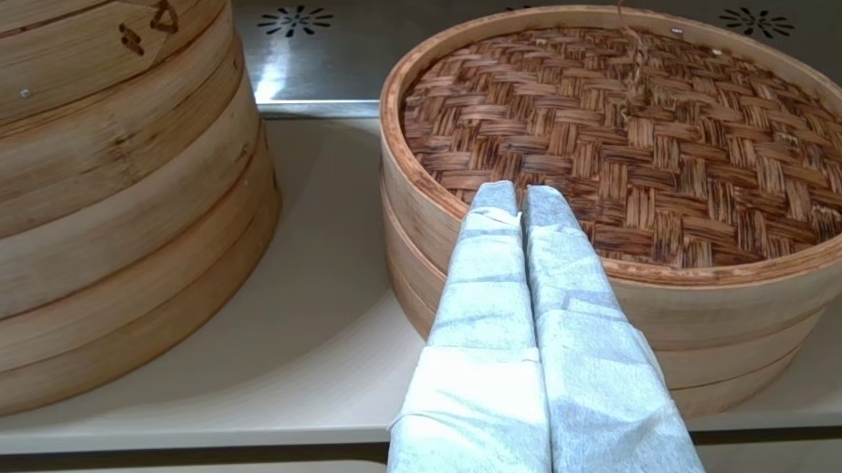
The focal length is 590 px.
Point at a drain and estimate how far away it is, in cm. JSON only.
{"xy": [285, 21], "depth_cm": 59.7}
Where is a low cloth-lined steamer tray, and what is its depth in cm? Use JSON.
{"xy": [710, 153], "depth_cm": 29.3}
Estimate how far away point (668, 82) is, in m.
0.344
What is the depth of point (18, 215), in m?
0.246
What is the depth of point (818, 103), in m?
0.346
